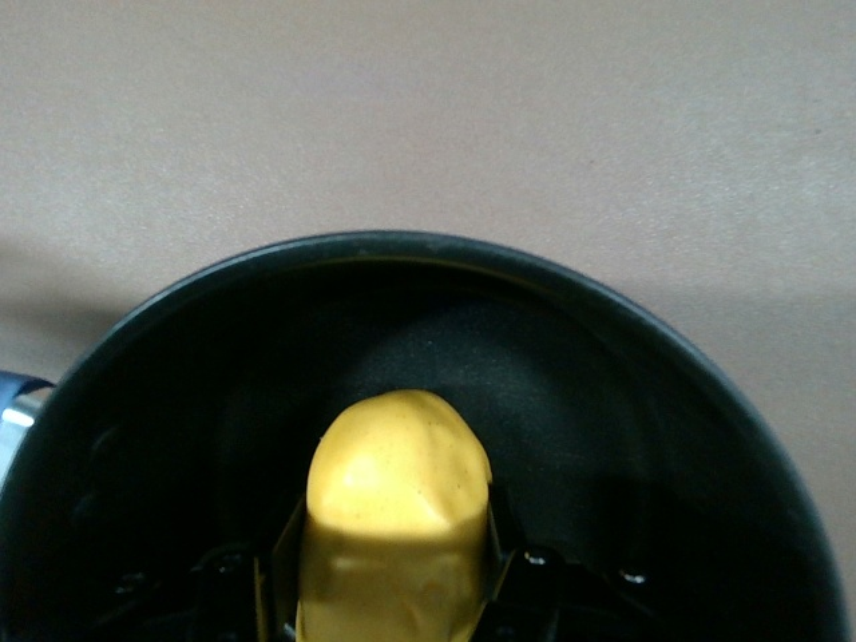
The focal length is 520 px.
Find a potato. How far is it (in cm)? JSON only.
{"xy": [391, 514], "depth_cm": 13.3}
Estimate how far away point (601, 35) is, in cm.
16.5
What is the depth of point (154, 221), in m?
0.184
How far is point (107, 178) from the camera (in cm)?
18.4
